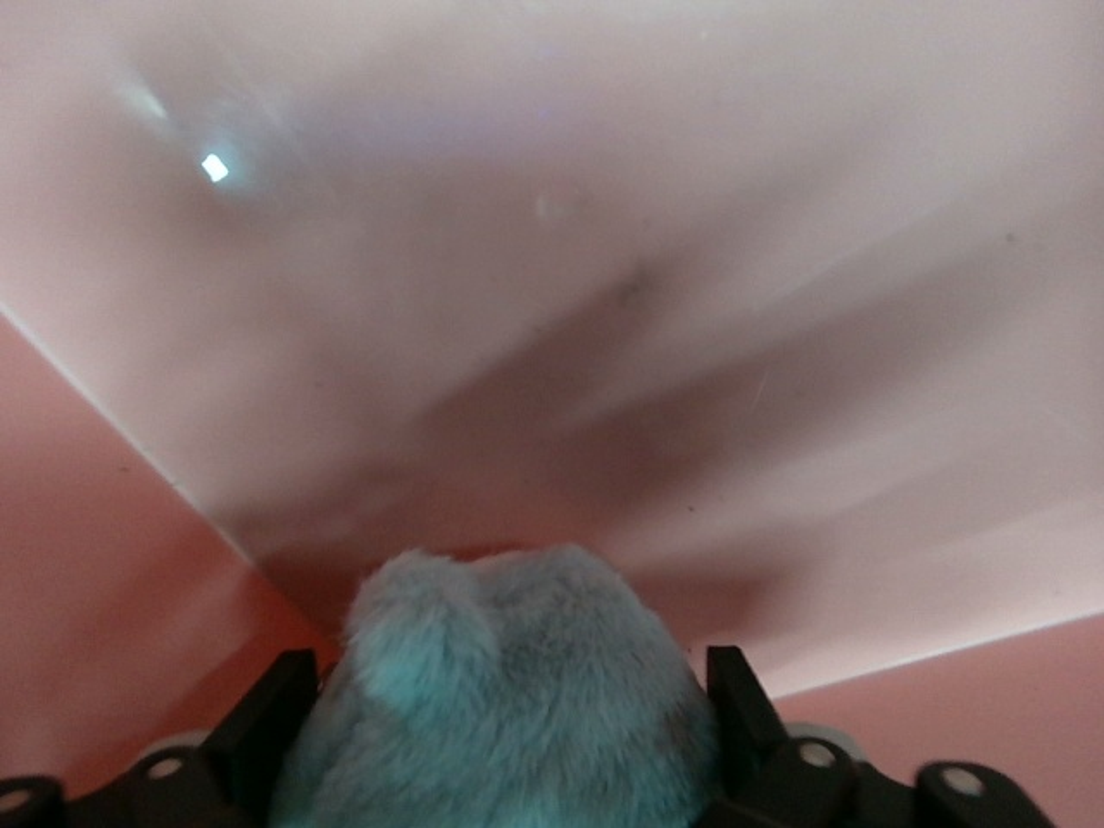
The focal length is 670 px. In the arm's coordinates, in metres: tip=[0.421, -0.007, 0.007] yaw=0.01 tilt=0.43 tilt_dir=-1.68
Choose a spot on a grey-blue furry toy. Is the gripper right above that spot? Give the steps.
Grey-blue furry toy: at (499, 690)
Going straight down, the gripper lands at: (516, 620)
Offset right in the picture ~ 0.001 m
Offset up in the picture ~ 0.030 m (measured parallel to the ground, though from here the point appears below the landing spot)
Picture right, in the arm's axes = (cos(yaw), sin(yaw)) = (cos(0.01), sin(0.01)) = (1.000, 0.010)
Picture up, in the arm's axes = (-sin(yaw), cos(yaw)) = (-0.010, 1.000)
Move = offset right * picture right + offset up * picture up = 0.001 * (1.000, 0.010) + 0.030 * (-0.010, 1.000) = (0.001, 0.030) m
Target = tip + move = (0.421, -0.007) + (0.001, 0.030) = (0.422, 0.023) m
Distance to move = sqrt(0.001**2 + 0.030**2) = 0.030 m
Lined up (within 0.02 m)? 0.030 >= 0.02, so no
